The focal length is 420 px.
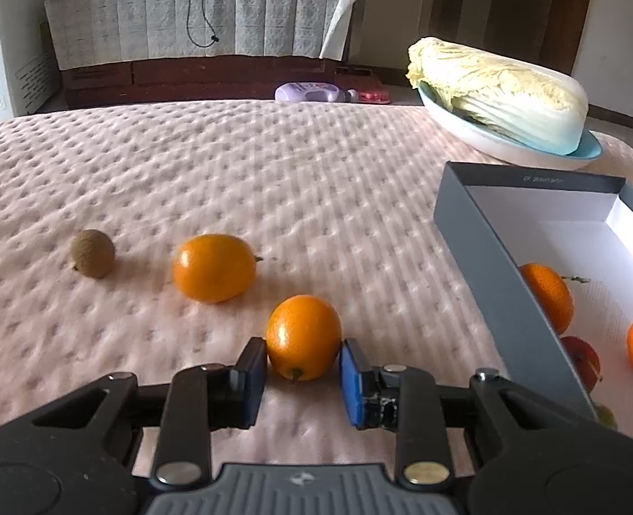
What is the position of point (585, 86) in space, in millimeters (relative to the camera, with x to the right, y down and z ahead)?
(1733, -1083, 2116)

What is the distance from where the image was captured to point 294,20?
4.585ft

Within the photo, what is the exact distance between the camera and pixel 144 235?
22.8cm

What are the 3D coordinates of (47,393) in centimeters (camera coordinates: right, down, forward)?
(-11.3, 5.8, 14.4)

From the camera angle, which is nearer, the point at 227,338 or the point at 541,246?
the point at 227,338

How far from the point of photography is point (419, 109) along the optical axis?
0.42 metres

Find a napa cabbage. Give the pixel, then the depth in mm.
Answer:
[501, 95], 348 mm

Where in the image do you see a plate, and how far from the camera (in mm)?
(485,137), 318 mm

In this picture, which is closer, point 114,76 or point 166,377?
point 166,377

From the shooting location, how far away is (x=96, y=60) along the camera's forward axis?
138.1 cm

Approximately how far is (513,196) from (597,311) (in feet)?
0.31

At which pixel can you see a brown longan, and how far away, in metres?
(92,253), 0.191 metres

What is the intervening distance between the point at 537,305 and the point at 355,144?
22.6 cm

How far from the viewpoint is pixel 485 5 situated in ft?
9.13

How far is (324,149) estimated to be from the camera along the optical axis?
1.079 feet

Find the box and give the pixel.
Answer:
(485, 230)

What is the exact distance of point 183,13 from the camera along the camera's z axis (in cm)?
131.6

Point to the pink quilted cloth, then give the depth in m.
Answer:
(249,168), 0.293 m

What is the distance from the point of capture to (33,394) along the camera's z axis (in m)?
0.14

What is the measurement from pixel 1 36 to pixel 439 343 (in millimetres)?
1679

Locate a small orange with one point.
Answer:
(303,337)

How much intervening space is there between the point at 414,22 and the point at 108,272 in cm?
206.2
